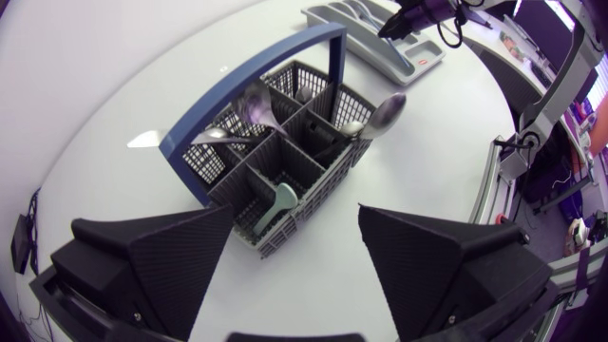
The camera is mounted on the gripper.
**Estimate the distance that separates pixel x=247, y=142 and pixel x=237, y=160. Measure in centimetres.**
2.7cm

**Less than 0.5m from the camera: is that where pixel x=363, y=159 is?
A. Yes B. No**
A

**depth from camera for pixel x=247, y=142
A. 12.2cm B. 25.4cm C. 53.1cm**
B

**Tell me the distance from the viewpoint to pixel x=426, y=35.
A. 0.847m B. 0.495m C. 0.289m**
B

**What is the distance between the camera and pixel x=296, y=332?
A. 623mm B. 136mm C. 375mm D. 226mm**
D

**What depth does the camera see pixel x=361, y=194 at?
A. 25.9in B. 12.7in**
B

